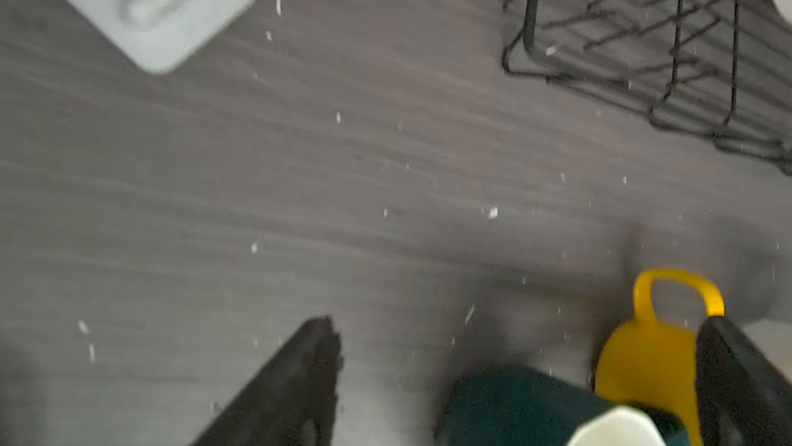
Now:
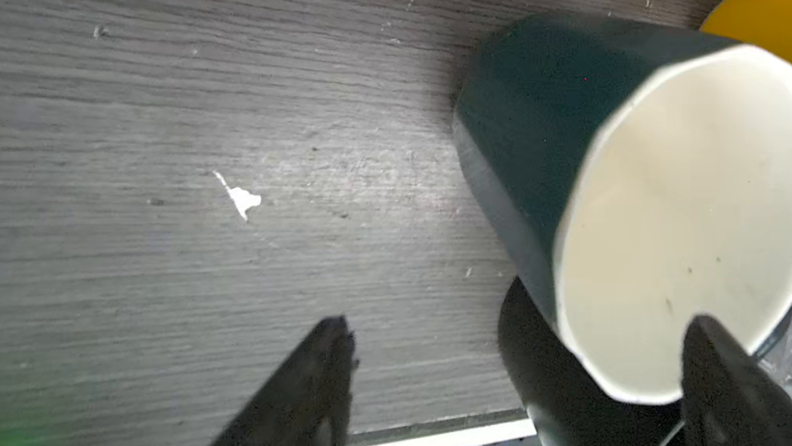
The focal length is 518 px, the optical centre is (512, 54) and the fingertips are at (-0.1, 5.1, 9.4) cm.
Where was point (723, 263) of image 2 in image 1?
out of view
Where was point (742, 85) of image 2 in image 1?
[621, 427]
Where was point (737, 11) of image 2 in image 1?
[623, 342]
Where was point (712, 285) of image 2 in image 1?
out of view
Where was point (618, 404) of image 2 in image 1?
out of view
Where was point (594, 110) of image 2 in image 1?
out of view
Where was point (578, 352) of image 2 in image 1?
out of view
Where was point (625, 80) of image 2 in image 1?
[558, 433]
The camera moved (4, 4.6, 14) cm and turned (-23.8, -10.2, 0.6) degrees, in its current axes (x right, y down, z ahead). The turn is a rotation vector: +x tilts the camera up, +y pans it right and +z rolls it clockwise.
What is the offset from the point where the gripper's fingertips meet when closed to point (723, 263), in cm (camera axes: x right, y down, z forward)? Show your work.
Match in image 1: out of view, so can't triangulate
Depth ≈ 14.9 cm
Right of the camera ≈ 6.1 cm
Down from the camera ≈ 5.6 cm
Offset = (right, down, depth) - fingertips = (6.1, 5.6, 14.9) - (-0.1, 5.1, 9.4) = (6.2, 0.5, 5.5) cm
Between the fingers? no
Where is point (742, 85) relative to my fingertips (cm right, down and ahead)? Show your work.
Match in image 1: (621, 427)
Lens distortion: small, but non-square pixels can throw off triangulation
Depth ≈ 12.7 cm
Right of the camera = (x - centre x) × depth / focal length = (742 - 512) × 12.7 / 518 = 5.6 cm
Down from the camera = (y - centre y) × depth / focal length = (85 - 54) × 12.7 / 518 = 0.8 cm
Offset = (right, down, depth) - fingertips = (5.6, 0.8, 12.7) - (-0.1, 5.1, 9.4) = (5.7, -4.3, 3.3) cm
Between the fingers? no
